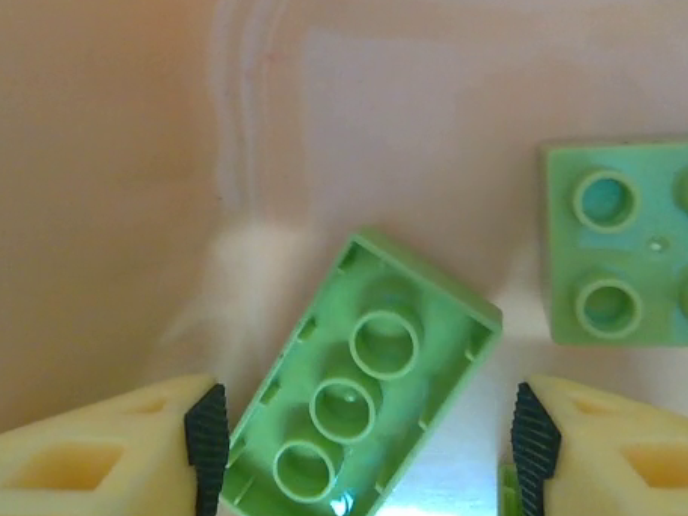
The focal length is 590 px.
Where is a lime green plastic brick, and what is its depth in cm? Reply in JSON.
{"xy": [370, 370], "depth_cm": 10.6}
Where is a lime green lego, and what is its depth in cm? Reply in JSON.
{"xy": [507, 501], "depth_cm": 11.2}
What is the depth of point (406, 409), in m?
0.11
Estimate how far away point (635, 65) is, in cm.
10.2
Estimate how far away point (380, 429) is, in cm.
11.2
